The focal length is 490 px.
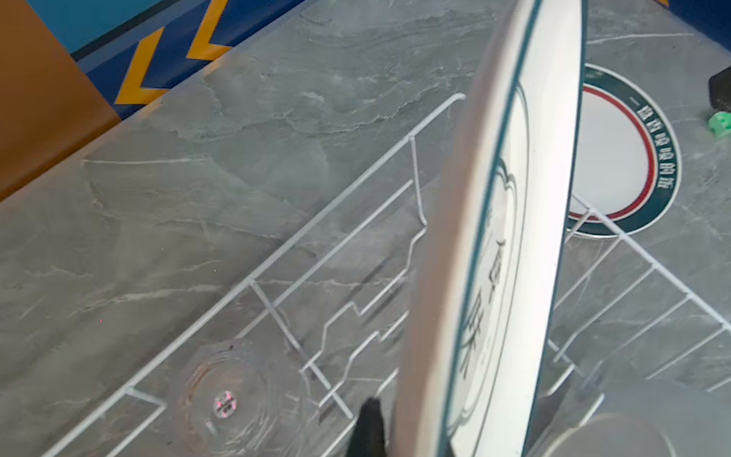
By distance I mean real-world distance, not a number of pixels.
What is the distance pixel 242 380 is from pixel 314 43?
1.155 ft

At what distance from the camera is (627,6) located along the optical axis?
532mm

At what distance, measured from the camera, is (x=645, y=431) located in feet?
0.953

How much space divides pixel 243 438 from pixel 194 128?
0.302 meters

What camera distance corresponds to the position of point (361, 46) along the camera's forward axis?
52.2 cm

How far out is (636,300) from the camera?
0.423 m

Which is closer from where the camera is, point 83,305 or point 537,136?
point 537,136

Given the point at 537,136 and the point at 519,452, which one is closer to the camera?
the point at 537,136

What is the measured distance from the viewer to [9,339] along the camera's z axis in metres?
0.432

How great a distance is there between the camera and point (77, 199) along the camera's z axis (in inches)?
18.55

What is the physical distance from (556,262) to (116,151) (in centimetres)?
43.4

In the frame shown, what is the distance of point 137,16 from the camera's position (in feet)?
1.470

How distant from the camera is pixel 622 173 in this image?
0.450 metres

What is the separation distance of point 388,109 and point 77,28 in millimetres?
286

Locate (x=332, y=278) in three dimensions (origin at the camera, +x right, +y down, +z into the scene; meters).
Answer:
(-0.027, 0.037, 0.438)

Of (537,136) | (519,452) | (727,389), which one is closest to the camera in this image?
(537,136)

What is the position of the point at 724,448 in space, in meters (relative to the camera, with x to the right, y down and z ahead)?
(0.188, 0.106, 0.260)

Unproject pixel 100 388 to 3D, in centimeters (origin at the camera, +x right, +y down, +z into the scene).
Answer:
(-20.4, 11.2, 41.6)

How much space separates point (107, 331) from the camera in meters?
0.431

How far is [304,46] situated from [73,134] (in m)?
0.244

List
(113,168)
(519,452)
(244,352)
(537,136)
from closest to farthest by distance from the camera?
(537,136) < (519,452) < (244,352) < (113,168)

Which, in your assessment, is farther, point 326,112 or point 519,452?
point 326,112

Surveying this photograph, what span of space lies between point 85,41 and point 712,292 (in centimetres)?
59.3
